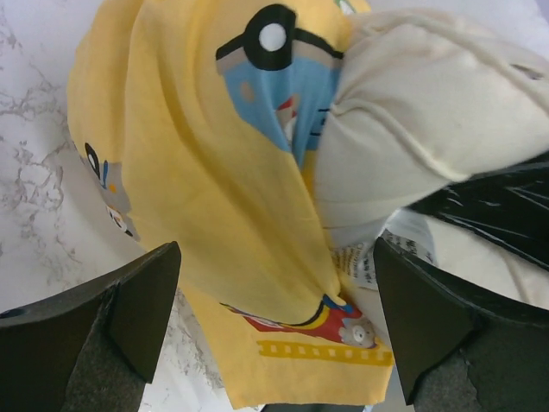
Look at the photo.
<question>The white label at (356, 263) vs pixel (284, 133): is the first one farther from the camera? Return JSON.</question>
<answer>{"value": true}</answer>
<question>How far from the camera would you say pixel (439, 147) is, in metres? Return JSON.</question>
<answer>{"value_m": 0.111}</answer>
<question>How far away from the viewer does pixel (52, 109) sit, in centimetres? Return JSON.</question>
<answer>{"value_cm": 25.1}</answer>
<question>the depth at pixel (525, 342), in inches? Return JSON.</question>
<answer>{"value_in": 2.4}</answer>
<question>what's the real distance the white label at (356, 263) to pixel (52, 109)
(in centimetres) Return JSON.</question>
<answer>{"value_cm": 24.5}</answer>
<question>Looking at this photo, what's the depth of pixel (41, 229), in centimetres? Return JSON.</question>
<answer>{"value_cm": 22.4}</answer>
